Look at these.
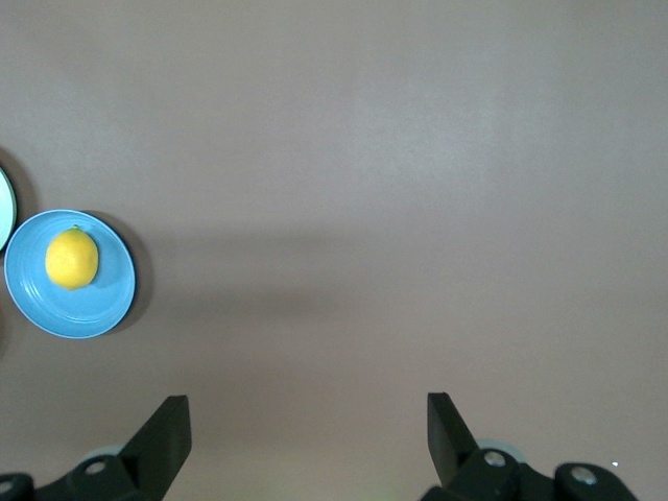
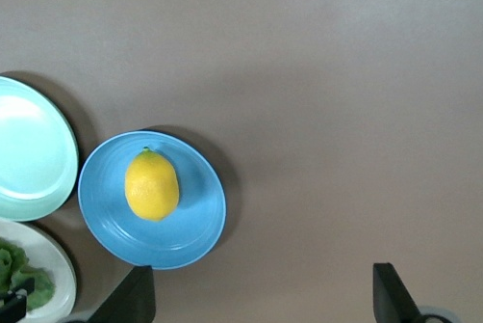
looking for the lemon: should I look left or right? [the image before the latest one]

left

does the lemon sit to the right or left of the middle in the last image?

left

